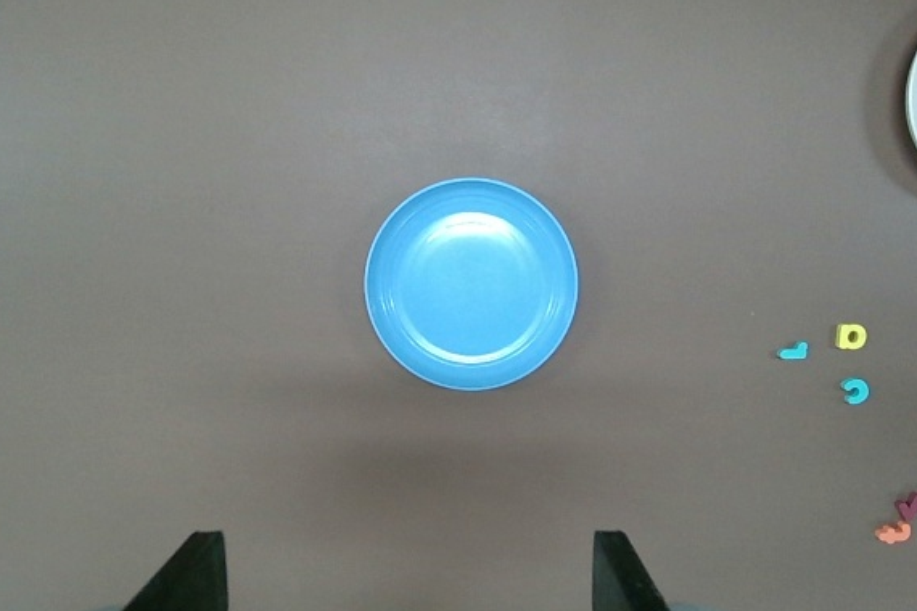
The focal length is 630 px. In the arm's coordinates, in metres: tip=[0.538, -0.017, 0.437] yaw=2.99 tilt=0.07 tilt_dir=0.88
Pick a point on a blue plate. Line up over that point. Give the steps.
Blue plate: pixel (472, 269)
Spot straight below the gripper: (456, 308)
Error right in the image: about 0.016 m
Error up in the image: about 0.037 m
Image right, in the arm's axes = (cos(yaw), sin(yaw)) = (cos(2.99), sin(2.99)) = (-0.989, 0.151)
Image up, in the arm's axes = (-sin(yaw), cos(yaw)) = (-0.151, -0.989)
Move = error right * image right + error up * image up = 0.016 * (-0.989, 0.151) + 0.037 * (-0.151, -0.989) = (-0.021, -0.034) m
New position = tip + move = (0.538, -0.017) + (-0.021, -0.034) = (0.517, -0.051) m
Distance to move = sqrt((-0.021)^2 + (-0.034)^2) = 0.040 m
Already lined up (within 0.02 m)? 0.040 >= 0.02, so no
